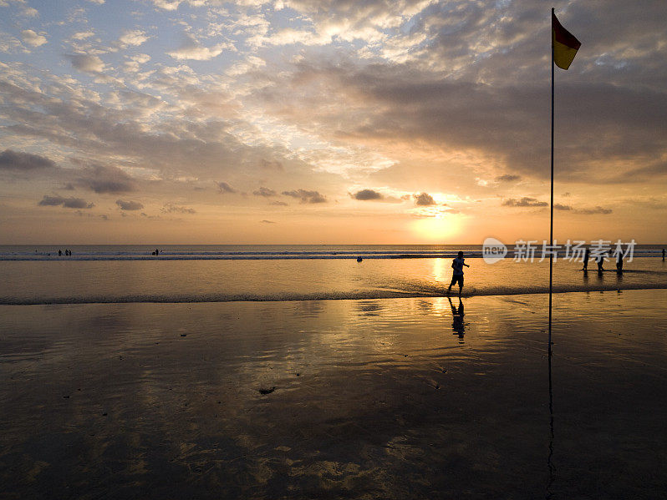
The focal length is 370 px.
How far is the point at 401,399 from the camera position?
22.3 feet

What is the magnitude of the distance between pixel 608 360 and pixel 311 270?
1185 inches

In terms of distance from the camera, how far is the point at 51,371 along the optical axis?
8407mm

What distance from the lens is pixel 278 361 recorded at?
9.08 m

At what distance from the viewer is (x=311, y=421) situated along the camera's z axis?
5975 mm

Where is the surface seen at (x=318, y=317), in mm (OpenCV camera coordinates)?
(-580, 2678, 14604)

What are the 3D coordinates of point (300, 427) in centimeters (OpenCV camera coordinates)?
(-52, 278, 579)

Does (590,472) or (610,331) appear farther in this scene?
(610,331)

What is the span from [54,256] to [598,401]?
250ft

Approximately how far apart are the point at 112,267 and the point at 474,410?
139ft

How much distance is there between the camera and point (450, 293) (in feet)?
73.9

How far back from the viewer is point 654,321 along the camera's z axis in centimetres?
1338

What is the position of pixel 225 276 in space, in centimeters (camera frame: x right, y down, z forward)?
(-911, 228, 3121)

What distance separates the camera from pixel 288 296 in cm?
2053

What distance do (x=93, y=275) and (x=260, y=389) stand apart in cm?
3039

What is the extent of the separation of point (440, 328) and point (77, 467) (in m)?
10.4

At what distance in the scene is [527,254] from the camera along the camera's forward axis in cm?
7245

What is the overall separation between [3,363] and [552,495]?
11508 mm

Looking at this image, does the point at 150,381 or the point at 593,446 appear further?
the point at 150,381

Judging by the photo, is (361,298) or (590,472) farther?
(361,298)

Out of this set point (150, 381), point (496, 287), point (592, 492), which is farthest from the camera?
point (496, 287)

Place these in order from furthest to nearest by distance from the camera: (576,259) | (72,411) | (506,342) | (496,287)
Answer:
1. (576,259)
2. (496,287)
3. (506,342)
4. (72,411)

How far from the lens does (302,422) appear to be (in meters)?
5.95
